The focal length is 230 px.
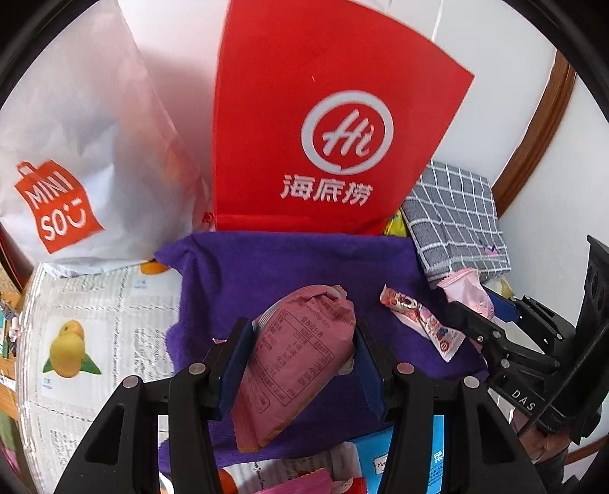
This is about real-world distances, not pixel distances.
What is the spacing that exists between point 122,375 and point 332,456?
20.4 centimetres

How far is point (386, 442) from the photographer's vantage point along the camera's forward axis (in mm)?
126

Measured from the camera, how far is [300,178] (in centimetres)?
20.8

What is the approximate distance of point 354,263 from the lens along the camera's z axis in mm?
288

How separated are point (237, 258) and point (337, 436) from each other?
0.636 ft

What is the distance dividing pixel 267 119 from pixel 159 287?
0.632 ft

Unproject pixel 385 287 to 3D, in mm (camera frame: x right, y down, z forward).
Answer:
(105, 30, 276)

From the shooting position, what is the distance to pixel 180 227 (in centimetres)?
22.3

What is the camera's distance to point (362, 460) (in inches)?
4.57

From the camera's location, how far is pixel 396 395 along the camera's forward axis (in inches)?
2.53

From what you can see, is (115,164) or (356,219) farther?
(356,219)

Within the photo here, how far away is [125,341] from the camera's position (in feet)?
0.56

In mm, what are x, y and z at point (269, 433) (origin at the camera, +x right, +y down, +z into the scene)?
(-13, 70, 78)

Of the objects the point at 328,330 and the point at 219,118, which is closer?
the point at 328,330

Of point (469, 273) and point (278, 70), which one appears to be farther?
point (469, 273)

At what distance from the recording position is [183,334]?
16.4 centimetres

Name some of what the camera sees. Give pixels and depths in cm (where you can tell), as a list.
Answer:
- table (106, 304): 18.3 cm
- purple towel (289, 266): 26.1 cm
- white plastic shopping bag (77, 152)

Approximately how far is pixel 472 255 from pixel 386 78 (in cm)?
29.9
